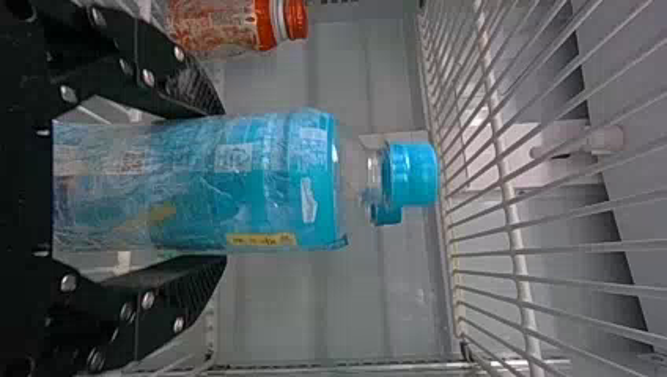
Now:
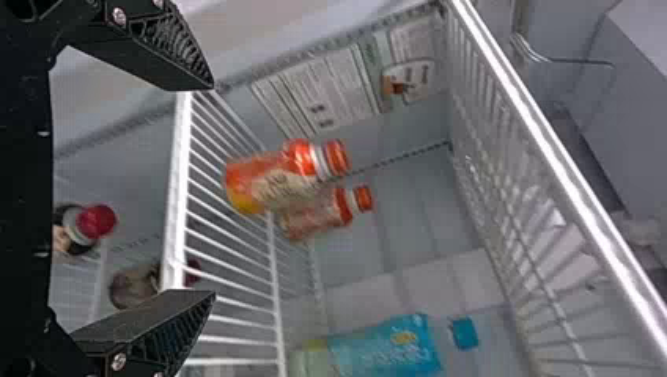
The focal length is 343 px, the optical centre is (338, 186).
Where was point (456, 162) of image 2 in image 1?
[422, 21]
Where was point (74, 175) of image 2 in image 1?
out of view
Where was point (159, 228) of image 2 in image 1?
out of view
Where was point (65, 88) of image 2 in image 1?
out of view
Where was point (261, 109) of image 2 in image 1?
out of view
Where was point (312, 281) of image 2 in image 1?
hidden
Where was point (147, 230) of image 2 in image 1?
out of view
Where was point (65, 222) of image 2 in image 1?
out of view
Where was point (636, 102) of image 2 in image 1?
out of view
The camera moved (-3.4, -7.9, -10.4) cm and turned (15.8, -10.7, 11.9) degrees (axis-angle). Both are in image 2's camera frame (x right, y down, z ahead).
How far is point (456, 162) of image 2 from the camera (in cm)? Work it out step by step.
Match in image 1: (422, 21)
Lens distortion: small
With the camera's turn undone = (422, 21) rotated by (-15.8, 10.7, -11.9) degrees = (456, 101)
Shift in y = 101 - 162 = -61 px
Pixels from centre = 101 - 186 = -85 px
Depth = (focal length × move down - pixels from centre × move ahead) / shift = (343 × (-7.9) - (-85) × (-10.4)) / (-61) = (-2709.7 - 884) / (-61) = -3593.7 / (-61) = 58.9 cm
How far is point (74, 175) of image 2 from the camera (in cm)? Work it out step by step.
Match in image 1: out of view, so can't triangulate
Depth ≈ 50.1 cm
